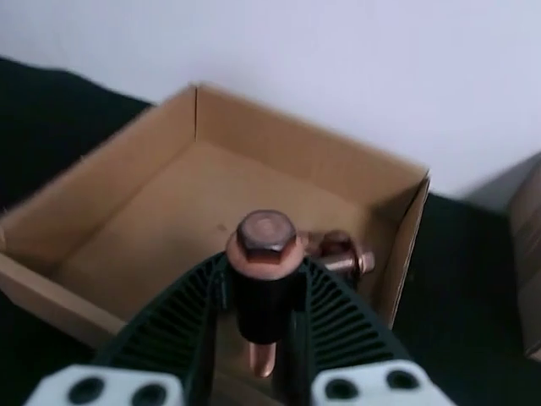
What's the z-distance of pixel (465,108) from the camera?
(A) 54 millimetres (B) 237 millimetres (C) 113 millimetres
B
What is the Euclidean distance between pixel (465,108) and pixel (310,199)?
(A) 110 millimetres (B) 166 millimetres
A
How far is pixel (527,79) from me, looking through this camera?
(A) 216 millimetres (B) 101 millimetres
A
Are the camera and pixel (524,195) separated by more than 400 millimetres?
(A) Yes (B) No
B
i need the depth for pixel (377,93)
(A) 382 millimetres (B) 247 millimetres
B
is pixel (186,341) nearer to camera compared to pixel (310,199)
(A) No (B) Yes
B
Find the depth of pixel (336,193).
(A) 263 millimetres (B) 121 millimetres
A
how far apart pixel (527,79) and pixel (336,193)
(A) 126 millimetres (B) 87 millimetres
A
